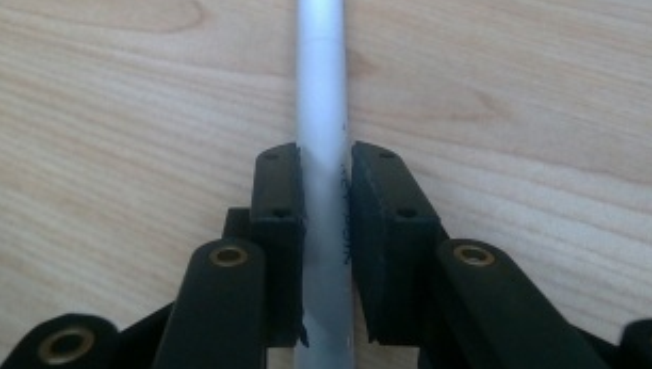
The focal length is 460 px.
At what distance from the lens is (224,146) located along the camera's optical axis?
0.390 ft

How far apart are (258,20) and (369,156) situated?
0.211 feet

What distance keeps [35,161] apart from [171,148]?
0.121 feet

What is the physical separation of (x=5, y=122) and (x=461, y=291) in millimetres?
123

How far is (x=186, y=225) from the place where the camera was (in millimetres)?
112

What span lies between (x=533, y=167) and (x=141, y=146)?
10.0 centimetres

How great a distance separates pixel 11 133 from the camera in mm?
118

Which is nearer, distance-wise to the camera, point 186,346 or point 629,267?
point 186,346

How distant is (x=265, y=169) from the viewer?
0.087 meters

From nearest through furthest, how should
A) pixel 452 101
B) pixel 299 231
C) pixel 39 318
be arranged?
pixel 299 231, pixel 39 318, pixel 452 101

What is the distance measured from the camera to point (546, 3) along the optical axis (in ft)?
0.446

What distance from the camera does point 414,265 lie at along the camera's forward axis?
0.076m

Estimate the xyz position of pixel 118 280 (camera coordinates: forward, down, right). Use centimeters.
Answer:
(10.7, 2.3, -5.0)

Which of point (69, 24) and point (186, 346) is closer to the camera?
point (186, 346)

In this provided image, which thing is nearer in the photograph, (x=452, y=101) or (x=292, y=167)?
(x=292, y=167)

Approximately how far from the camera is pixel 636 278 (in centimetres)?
11.3

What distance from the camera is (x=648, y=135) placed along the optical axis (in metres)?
0.124

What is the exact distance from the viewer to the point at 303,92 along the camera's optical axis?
0.099 metres

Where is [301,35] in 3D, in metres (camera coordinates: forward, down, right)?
(0.105, -0.034, -0.006)

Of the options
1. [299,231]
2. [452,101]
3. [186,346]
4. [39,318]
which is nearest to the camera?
[186,346]

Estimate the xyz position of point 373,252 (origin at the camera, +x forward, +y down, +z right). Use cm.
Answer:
(8.0, 1.1, 0.8)

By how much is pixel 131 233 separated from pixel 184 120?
0.033 m

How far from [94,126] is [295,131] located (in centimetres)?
5.6
